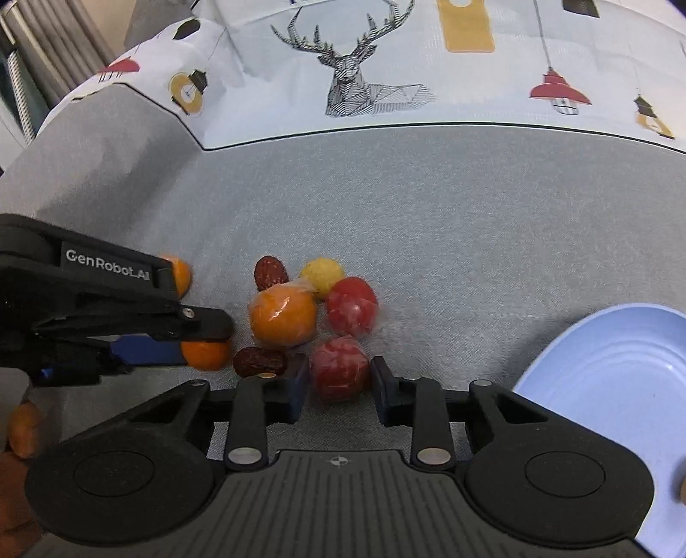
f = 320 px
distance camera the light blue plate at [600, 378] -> Approximately 124 mm.
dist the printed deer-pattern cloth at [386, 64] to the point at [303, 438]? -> It's about 389 mm.
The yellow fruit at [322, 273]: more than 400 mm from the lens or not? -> No
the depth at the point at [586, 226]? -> 179 mm or so.
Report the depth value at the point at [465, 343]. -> 167 mm from the camera.
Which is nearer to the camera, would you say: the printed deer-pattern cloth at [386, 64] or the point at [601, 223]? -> The point at [601, 223].
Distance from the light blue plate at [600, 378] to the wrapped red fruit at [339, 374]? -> It's about 140 mm.
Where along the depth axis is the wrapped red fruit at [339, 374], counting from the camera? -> It's roughly 135 mm from the lens.
